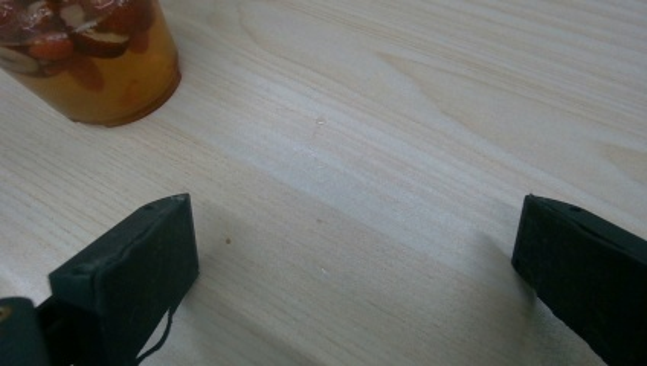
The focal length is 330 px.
Where in the image do you see the cup, and how far from the camera (in cm)?
column 90, row 58, 9.4 centimeters

Now find how far the spot at column 261, row 186 is from the spot at column 74, row 105.
6.6 centimeters

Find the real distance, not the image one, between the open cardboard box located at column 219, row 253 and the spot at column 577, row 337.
no open cardboard box in view

